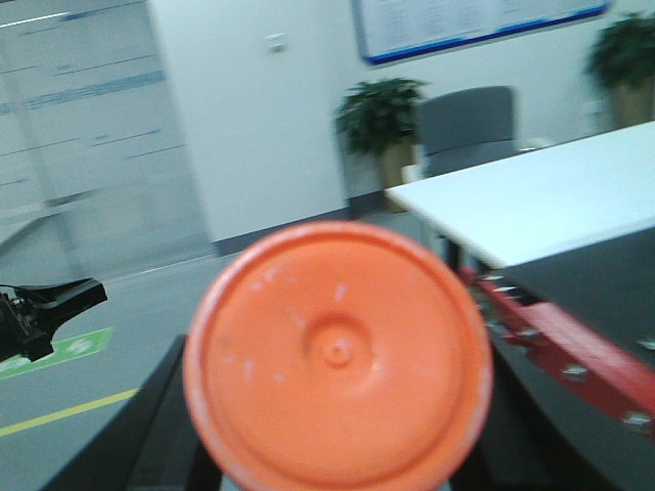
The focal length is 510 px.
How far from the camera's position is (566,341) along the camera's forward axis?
0.58 metres

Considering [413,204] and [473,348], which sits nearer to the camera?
[473,348]

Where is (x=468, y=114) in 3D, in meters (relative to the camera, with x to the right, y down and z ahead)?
(0.630, -0.513, 2.268)

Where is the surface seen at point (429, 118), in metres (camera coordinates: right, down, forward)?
(0.450, -0.487, 2.231)

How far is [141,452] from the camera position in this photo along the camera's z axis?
80 millimetres

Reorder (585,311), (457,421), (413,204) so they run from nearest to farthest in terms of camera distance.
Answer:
(457,421) < (585,311) < (413,204)

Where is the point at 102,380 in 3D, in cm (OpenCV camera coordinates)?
(-96.3, 65.2, 219.1)

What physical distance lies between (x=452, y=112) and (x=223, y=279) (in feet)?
7.56

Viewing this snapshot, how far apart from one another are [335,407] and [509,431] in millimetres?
30

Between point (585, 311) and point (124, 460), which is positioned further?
point (585, 311)

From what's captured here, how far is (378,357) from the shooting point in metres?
0.09

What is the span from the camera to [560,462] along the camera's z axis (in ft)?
0.25

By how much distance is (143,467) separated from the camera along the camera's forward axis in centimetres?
7.7

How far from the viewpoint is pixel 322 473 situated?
0.241 feet

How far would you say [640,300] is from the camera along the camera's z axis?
0.63 m

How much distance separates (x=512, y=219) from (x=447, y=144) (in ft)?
4.28

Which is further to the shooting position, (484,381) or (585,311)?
(585,311)

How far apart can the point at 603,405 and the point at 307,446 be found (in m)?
0.55

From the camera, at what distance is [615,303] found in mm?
638

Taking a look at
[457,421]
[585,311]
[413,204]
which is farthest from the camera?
[413,204]

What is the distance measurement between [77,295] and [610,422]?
1.538ft

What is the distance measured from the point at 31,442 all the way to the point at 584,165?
2.06 metres

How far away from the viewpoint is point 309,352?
85mm
